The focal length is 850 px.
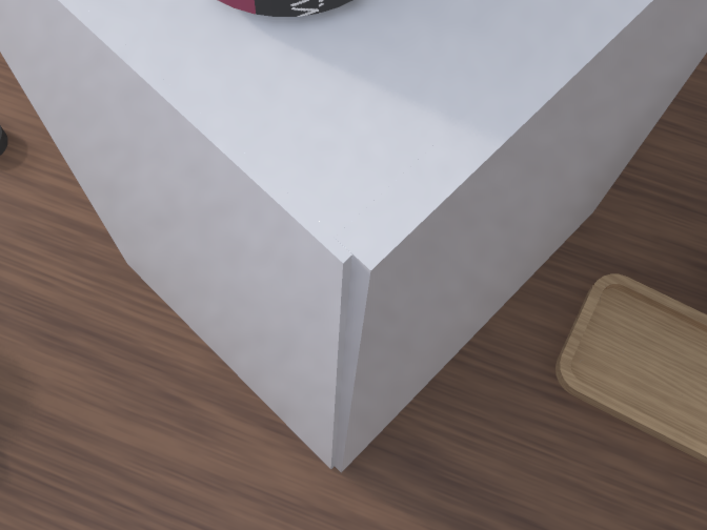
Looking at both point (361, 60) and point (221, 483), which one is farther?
point (221, 483)

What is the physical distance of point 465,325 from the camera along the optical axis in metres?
0.534

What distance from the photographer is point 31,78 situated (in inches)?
15.08

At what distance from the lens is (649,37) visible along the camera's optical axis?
0.299m

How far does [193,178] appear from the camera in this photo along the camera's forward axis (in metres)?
0.283

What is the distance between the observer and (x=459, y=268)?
34.1cm

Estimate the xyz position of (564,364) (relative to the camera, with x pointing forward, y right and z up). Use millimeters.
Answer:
(623, 153, -72)

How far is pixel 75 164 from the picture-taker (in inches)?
18.75

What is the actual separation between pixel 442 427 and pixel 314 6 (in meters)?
0.428

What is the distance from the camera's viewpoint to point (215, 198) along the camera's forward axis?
0.280 m

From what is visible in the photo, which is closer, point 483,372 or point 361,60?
point 361,60

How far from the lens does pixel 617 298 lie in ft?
2.144

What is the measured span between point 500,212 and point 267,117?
116mm

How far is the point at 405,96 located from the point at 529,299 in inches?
17.12

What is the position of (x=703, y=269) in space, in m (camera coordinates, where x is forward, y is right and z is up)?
(0.667, 0.271, -0.004)

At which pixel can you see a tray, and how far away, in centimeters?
(682, 376), 63.3 centimeters

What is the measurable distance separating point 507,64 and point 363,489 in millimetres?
414
